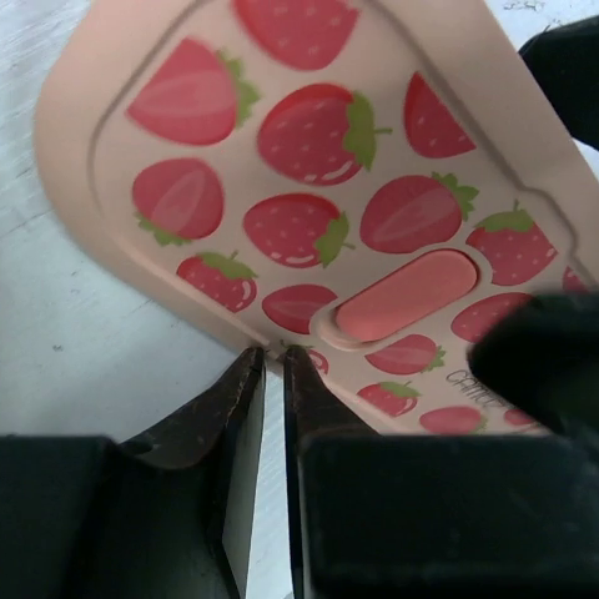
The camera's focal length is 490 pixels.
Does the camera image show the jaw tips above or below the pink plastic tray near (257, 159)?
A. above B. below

B.

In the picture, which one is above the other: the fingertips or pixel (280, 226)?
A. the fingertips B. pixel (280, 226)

B.

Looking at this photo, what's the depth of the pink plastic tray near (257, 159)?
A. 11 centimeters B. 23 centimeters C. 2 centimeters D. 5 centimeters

A.

